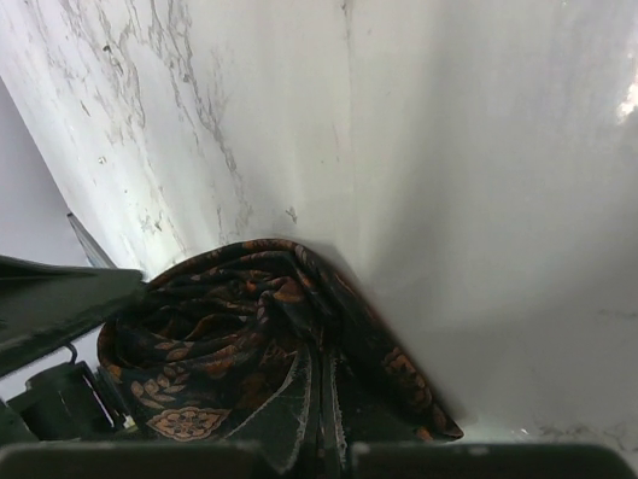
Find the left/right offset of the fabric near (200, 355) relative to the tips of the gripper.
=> It's 4 centimetres left.
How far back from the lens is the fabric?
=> Looks like 14 centimetres.
